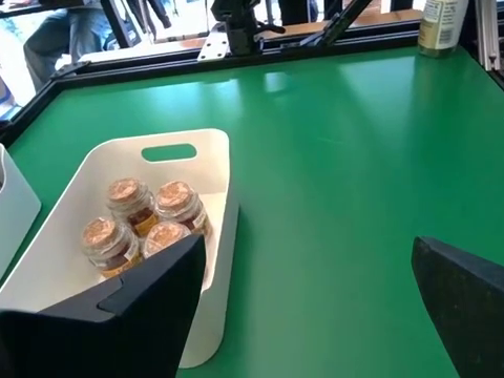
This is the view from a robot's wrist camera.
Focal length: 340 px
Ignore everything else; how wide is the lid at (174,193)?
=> 31 mm.
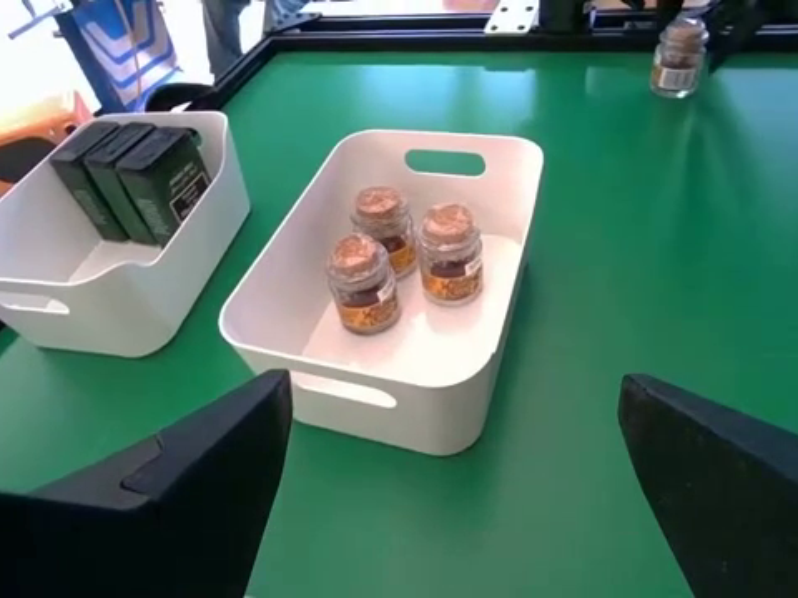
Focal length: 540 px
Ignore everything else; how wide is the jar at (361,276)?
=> 38 mm.
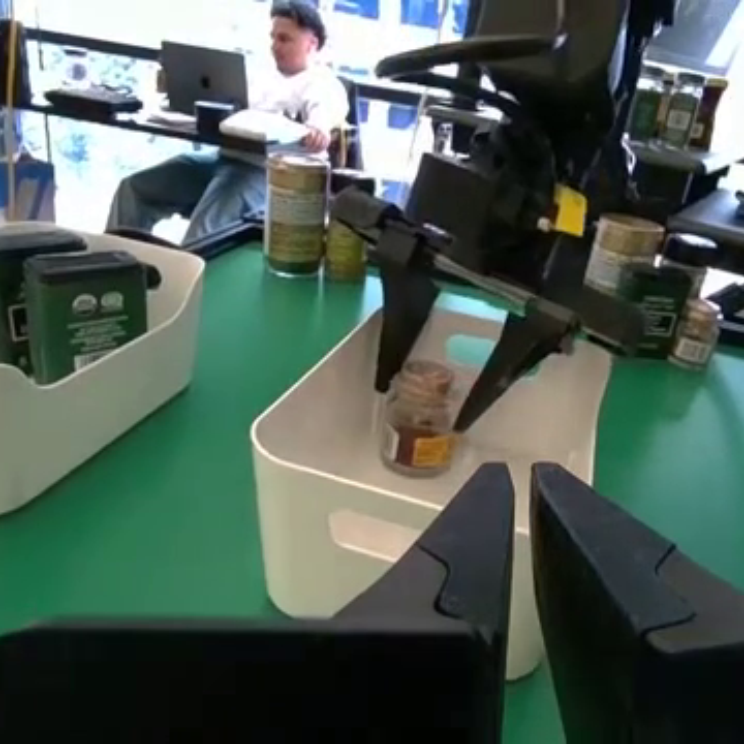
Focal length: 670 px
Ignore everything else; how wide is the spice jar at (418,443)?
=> 39 mm.
